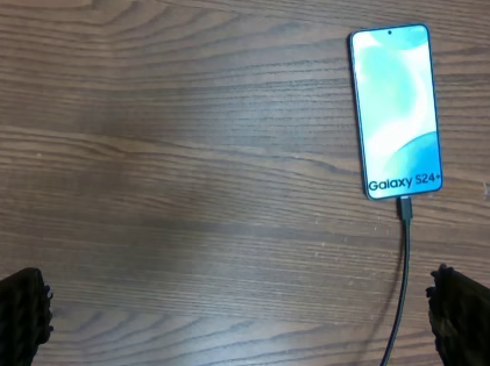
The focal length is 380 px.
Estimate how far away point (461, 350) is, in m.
0.084
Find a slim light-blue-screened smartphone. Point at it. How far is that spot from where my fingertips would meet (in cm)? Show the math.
Where the fingertips would meet: at (226, 291), depth: about 9.5 cm
Slim light-blue-screened smartphone: at (390, 50), depth: about 34.3 cm
Forward = object depth - fingertip depth = 34.3 - 9.5 = 24.8 cm
Right of the fingertips: about 14.7 cm
Down from the fingertips: about -13.2 cm
Straight-line distance = sqrt(forward^2 + right^2 + down^2) = sqrt(24.8^2 + 14.7^2 + (-13.2)^2) = 31.7 cm
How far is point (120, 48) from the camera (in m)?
0.334
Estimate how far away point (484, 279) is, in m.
0.375
